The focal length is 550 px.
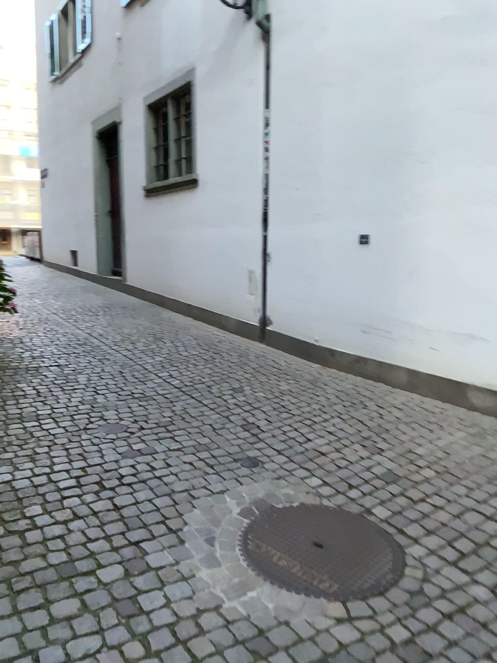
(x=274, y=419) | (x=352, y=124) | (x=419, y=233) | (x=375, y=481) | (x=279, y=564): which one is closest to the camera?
(x=279, y=564)

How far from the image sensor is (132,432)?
11.8 feet

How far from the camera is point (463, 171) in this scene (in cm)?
394

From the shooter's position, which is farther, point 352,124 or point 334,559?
point 352,124

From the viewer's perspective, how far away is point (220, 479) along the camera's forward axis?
303 cm

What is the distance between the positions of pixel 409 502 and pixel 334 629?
3.45ft

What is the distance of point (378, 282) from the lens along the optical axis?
15.2 ft

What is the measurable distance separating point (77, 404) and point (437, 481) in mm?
2534

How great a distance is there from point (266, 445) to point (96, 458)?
1.05 m

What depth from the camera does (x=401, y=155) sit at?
4.36 meters

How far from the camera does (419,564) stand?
7.76ft

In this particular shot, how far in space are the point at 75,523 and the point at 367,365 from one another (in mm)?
2993

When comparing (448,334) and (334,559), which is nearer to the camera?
(334,559)

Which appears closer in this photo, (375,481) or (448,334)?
(375,481)

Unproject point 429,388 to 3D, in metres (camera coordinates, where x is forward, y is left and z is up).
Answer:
(4.30, -1.43, -0.50)

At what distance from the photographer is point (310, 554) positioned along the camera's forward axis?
7.86 ft

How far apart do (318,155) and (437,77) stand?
1239 millimetres

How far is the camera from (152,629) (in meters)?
1.89

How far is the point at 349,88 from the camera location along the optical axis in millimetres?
4648

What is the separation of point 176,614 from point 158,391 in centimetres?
257

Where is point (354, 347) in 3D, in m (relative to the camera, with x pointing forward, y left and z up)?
(4.90, -0.96, -0.20)

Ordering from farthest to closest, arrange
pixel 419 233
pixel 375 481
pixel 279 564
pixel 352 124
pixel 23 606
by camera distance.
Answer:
pixel 352 124 > pixel 419 233 > pixel 375 481 > pixel 279 564 > pixel 23 606

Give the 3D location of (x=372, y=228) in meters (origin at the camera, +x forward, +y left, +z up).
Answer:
(4.63, -1.06, 0.81)
